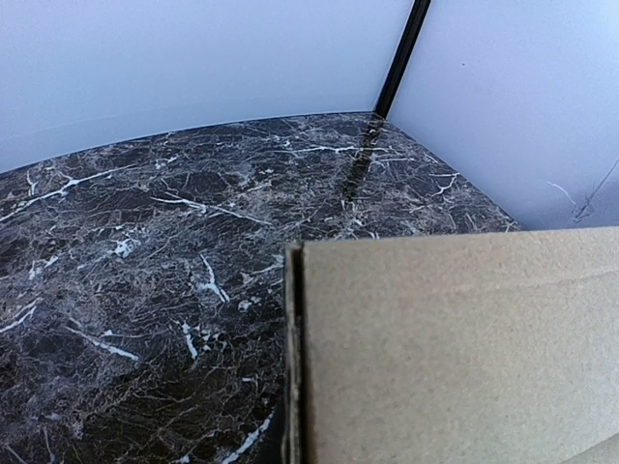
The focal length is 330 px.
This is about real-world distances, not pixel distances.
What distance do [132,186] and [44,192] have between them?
138 mm

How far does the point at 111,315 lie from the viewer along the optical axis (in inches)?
11.33

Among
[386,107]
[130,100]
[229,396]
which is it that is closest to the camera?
[229,396]

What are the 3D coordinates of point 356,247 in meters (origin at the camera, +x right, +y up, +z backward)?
(0.010, -0.003, -0.063)

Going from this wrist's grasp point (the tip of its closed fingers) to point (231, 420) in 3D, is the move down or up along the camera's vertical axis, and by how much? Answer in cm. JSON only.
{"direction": "down", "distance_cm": 10.6}

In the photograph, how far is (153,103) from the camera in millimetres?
516

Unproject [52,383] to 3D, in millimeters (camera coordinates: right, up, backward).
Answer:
(-224, -135, -220)

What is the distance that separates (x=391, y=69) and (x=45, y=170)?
84.9 cm

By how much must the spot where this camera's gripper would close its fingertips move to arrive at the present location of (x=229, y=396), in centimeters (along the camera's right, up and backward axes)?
(-6.6, -9.0, -17.3)

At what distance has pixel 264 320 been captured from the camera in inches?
13.13

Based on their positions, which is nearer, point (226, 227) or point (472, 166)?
point (226, 227)

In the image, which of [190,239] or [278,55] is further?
[278,55]

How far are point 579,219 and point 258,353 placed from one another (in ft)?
2.399

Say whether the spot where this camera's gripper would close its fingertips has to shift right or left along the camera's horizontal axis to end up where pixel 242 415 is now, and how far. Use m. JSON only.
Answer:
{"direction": "left", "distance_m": 0.054}

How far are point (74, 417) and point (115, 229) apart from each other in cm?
22.9

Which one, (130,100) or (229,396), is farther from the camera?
(130,100)

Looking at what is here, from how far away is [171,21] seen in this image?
43.4cm

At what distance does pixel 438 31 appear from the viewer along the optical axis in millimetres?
698

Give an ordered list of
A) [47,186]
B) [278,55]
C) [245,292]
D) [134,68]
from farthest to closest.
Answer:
[278,55] > [134,68] > [47,186] > [245,292]

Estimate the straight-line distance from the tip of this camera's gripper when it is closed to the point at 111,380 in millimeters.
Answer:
241

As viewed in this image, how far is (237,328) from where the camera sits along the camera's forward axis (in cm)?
31.8

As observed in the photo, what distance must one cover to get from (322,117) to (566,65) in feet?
1.905

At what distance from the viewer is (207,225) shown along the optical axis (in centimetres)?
40.7

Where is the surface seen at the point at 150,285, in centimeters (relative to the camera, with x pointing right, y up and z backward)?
(-16.1, -5.5, -32.6)

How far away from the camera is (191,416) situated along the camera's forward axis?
0.244 metres

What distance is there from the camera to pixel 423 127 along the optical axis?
84.0 centimetres

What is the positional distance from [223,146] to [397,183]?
0.324m
